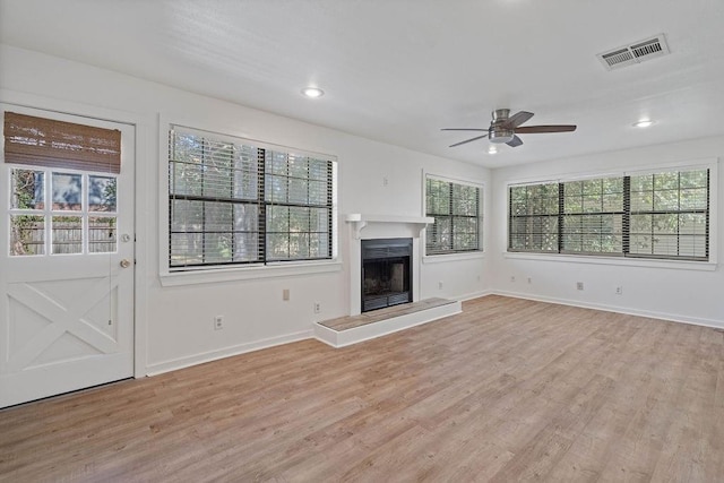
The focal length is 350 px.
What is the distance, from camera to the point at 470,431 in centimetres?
223

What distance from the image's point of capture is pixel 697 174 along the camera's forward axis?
15.9ft

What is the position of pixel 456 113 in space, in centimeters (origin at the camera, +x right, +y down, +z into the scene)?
(103, -140, 377)

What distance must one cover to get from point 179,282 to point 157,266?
0.76 feet

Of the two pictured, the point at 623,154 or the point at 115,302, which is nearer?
the point at 115,302

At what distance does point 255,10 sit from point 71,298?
2547 mm

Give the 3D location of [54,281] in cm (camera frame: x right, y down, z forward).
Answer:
(-236, 30, 265)

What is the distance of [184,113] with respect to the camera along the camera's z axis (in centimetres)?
323

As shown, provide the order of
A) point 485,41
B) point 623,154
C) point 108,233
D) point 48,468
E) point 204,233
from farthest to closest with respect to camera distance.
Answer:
point 623,154, point 204,233, point 108,233, point 485,41, point 48,468

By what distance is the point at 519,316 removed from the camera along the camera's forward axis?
5195 mm

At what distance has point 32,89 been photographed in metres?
2.53

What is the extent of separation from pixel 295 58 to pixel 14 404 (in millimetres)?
3254

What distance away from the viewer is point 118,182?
115 inches

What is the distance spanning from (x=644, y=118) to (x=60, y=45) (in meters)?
5.50

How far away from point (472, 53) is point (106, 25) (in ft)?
8.08

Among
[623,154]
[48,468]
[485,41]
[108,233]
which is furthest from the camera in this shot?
[623,154]

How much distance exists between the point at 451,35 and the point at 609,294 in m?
5.14

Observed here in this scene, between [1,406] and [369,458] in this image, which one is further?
[1,406]

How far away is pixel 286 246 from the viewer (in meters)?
4.04

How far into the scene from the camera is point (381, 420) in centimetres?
235

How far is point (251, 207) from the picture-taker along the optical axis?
12.2ft

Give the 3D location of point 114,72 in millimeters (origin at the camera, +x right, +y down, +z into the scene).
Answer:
(-2053, -1400, 2867)

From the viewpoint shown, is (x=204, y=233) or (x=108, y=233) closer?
(x=108, y=233)
